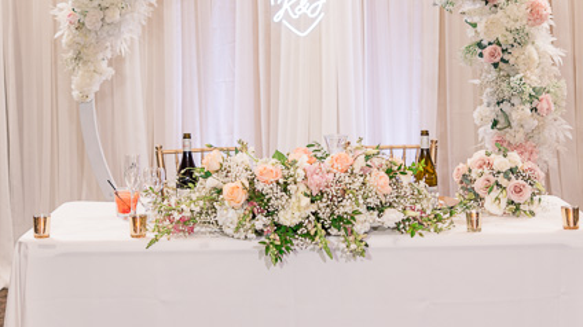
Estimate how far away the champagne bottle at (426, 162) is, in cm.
324.8
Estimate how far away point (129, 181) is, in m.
3.162
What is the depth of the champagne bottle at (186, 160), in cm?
315.6
